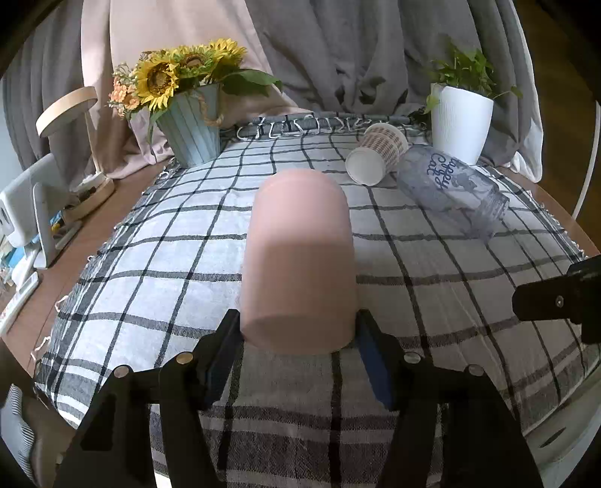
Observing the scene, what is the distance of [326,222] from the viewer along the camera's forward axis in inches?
4.84

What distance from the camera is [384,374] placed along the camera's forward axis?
2.74 inches

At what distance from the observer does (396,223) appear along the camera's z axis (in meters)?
0.22

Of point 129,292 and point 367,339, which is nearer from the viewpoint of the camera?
point 367,339

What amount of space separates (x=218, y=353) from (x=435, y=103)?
1.552ft

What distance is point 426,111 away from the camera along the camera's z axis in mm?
316

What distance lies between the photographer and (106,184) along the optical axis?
403 mm

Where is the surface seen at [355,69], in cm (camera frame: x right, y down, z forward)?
(13.4, -43.4, 39.9)

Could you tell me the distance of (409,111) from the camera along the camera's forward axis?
466 mm

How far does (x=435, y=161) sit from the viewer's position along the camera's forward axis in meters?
0.19

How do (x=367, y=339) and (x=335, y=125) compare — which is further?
(x=335, y=125)

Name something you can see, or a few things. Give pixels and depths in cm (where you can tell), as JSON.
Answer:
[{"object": "checked cloth", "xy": [432, 300], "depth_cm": 14.8}, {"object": "clear bottle", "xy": [451, 192]}, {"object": "pink cup", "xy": [299, 259], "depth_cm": 10.8}, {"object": "paper cup", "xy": [376, 158], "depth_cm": 24.9}]

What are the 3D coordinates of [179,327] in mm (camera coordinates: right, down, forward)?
(-89, 54, 151)

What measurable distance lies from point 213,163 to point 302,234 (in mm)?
387

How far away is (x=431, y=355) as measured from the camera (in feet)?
0.39

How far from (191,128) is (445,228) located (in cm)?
44.9

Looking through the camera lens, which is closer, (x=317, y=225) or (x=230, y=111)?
(x=317, y=225)

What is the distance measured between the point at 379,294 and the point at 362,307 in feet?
0.06
